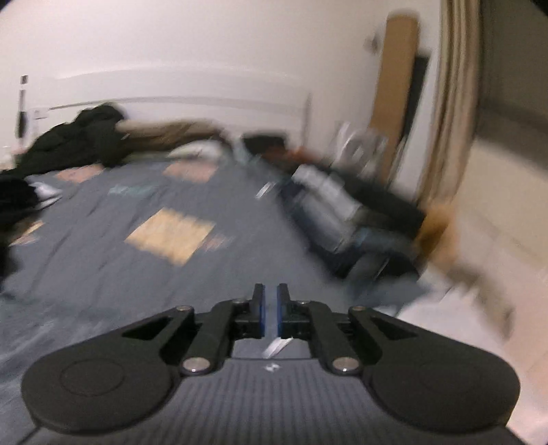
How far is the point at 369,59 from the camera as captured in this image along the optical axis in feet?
4.914

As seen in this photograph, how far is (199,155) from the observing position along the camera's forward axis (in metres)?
1.194

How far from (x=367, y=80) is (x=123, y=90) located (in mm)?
1675

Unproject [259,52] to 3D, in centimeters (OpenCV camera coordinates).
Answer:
(-7.2, -109.9, 131.3)

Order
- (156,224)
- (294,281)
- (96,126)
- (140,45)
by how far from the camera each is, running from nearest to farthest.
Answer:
(294,281) < (156,224) < (96,126) < (140,45)

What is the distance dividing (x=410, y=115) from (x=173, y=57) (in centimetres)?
152.8

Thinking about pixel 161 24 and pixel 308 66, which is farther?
pixel 308 66

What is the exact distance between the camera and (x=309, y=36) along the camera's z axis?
133.2 cm

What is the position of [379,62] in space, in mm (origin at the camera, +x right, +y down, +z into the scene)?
(838, -1289, 1535)

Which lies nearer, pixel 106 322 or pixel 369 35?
pixel 106 322

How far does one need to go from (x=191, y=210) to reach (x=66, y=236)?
39.1cm

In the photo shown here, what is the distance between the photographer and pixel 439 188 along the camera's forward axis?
1.166 meters

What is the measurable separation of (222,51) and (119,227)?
4.127 feet

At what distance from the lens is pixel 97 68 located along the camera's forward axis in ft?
3.401

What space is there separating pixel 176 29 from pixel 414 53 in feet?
5.004

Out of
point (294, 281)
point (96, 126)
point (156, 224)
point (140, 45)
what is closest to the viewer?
point (294, 281)

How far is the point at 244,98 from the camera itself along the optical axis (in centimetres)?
140.5

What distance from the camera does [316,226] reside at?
649 mm

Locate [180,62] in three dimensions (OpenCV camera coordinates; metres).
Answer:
(-0.539, -0.983, 1.202)

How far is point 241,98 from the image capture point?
1.400 meters

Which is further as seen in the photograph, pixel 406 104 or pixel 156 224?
pixel 406 104

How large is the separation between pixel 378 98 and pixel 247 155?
104.7cm

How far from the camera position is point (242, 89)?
1379 mm
